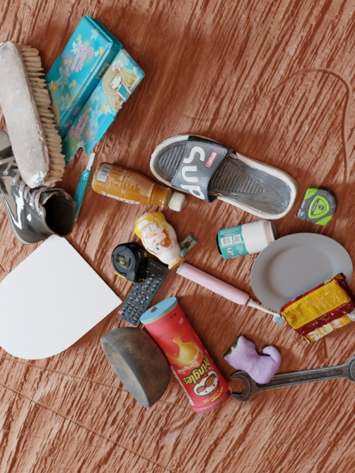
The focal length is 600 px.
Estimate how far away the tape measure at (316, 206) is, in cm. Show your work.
Opposite edges: (326, 187), (311, 222)
Actual size parallel to the image plane ≈ 6.5 cm
Apparent size = √((326 − 311)² + (222 − 187)²) = 38 px
Distance = focal length × actual size ÷ apparent size = 600 × 6.5 ÷ 38 = 102.6 cm
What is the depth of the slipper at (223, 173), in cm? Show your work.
Opposite edges: (155, 148), (292, 205)
Actual size parallel to the image plane ≈ 25.8 cm
Apparent size = √((292 − 155)² + (205 − 148)²) = 148 px
Distance = focal length × actual size ÷ apparent size = 600 × 25.8 ÷ 148 = 104.6 cm
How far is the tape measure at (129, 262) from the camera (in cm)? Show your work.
Opposite edges: (132, 242), (132, 282)
Actual size parallel to the image plane ≈ 7.7 cm
Apparent size = 282 − 242 = 40 px
Distance = focal length × actual size ÷ apparent size = 600 × 7.7 ÷ 40 = 115.5 cm
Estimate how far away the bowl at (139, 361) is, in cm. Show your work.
Opposite edges: (112, 329), (159, 399)
Actual size parallel to the image plane ≈ 16.2 cm
Apparent size = √((159 − 112)² + (399 − 329)²) = 84 px
Distance = focal length × actual size ÷ apparent size = 600 × 16.2 ÷ 84 = 115.7 cm
